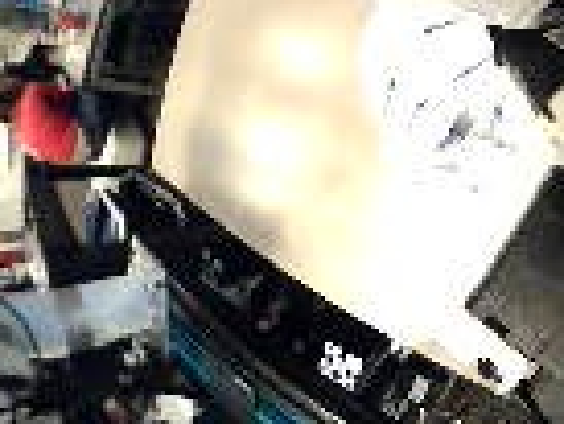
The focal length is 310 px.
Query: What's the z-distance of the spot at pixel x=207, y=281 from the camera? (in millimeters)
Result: 502 millimeters or so.
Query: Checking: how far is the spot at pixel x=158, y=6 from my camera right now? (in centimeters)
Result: Its depth is about 168.4 centimeters.
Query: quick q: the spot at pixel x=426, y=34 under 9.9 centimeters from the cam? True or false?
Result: false
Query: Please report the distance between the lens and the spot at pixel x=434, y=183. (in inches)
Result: Close to 7.9 inches.
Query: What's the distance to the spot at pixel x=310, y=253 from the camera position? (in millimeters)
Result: Maybe 353 millimeters.
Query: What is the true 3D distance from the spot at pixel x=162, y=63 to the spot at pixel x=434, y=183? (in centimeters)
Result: My estimate is 207.4 centimeters.
